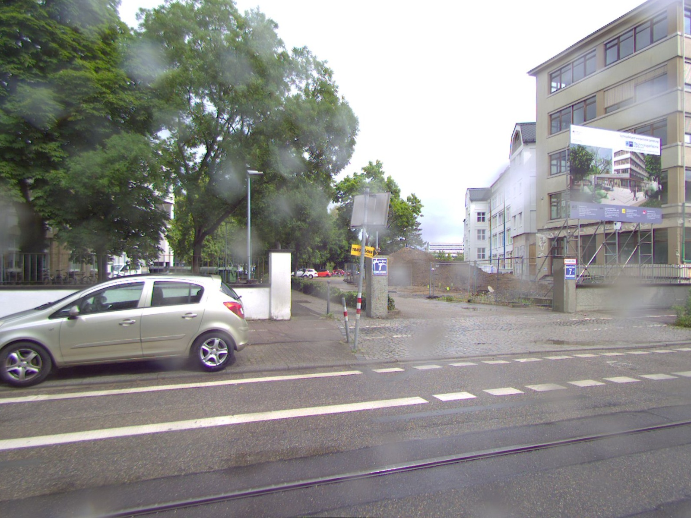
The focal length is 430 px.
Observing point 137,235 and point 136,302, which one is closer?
point 136,302

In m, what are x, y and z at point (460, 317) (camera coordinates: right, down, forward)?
(3.42, 1.70, 12.79)

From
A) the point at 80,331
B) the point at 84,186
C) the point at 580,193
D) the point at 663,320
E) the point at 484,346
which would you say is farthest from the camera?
the point at 580,193

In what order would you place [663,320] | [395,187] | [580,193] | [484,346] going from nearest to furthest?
1. [484,346]
2. [663,320]
3. [580,193]
4. [395,187]

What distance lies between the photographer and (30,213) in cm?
1960

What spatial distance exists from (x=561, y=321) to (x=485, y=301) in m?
6.33

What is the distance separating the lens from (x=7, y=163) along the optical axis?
1613cm

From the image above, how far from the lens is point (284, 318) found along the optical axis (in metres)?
11.8

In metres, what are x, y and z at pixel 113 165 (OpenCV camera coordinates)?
(-8.53, -3.27, 15.44)

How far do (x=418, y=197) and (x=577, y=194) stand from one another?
2637 centimetres

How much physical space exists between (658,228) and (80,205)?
3829cm

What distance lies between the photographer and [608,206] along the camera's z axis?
56.4 ft

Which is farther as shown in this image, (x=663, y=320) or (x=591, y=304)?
(x=591, y=304)

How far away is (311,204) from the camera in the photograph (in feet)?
73.7

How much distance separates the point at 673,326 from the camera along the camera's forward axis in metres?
12.5

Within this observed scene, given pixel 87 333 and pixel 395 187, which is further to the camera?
pixel 395 187

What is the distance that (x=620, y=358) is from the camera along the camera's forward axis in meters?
7.69

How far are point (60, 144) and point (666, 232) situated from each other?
125ft

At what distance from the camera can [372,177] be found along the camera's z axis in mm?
43539

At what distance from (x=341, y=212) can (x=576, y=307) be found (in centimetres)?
2883

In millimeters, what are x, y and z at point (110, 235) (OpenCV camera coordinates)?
(-9644, -903, 17250)

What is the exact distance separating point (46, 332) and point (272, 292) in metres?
6.37

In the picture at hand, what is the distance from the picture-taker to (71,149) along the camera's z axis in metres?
17.3
